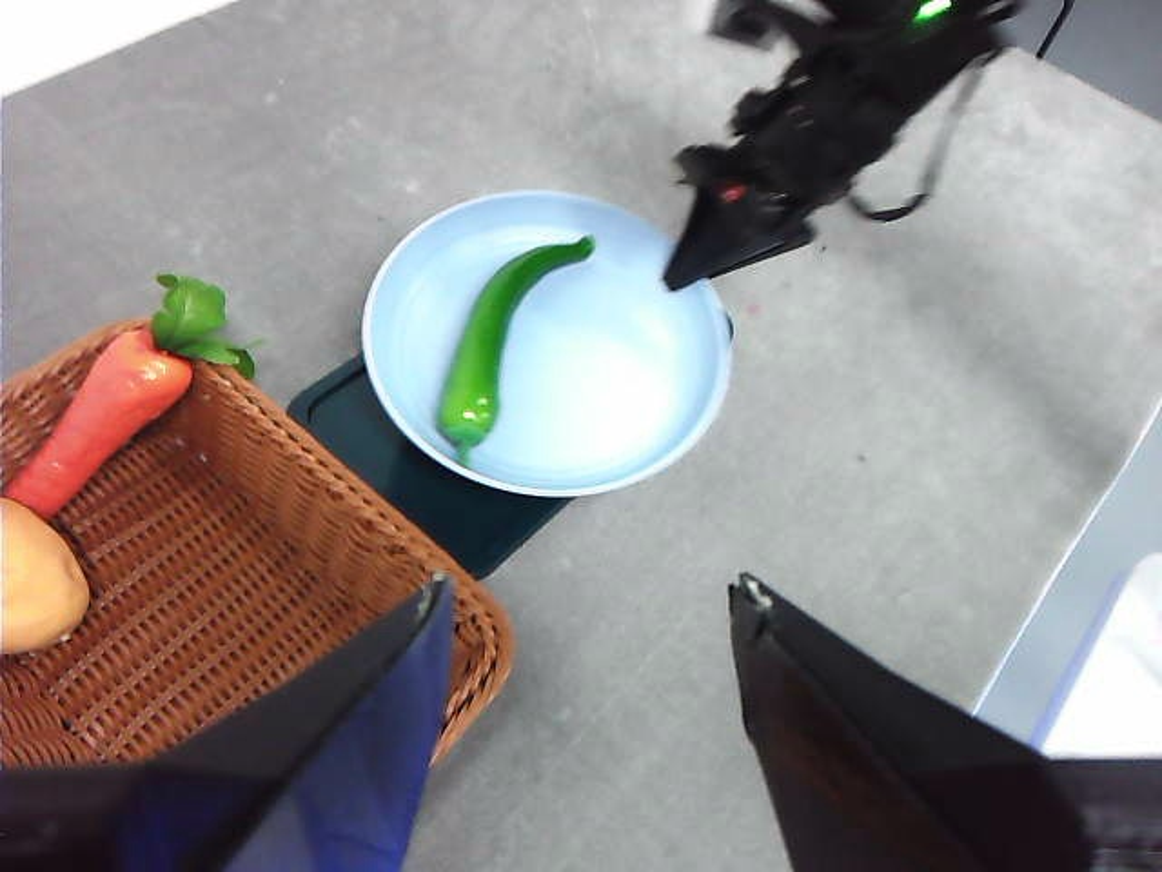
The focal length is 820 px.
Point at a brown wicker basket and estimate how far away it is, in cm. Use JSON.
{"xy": [220, 602], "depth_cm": 41.9}
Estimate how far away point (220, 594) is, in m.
0.42
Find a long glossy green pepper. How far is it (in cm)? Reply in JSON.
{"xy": [492, 344], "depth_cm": 49.2}
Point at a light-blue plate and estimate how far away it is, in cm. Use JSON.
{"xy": [627, 389], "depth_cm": 52.3}
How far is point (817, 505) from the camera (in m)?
0.50
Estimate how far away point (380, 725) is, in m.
0.10
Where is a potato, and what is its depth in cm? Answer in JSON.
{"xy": [33, 578], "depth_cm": 36.8}
